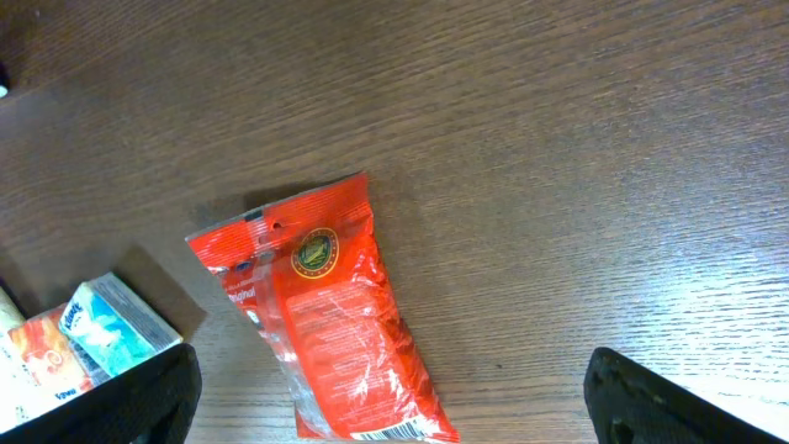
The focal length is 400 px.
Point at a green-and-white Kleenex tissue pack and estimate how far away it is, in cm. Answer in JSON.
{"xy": [111, 322], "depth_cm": 27.2}
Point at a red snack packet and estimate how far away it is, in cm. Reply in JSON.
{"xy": [291, 257], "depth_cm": 21.6}
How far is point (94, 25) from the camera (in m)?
0.24
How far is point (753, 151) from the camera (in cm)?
16.9
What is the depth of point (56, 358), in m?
0.30
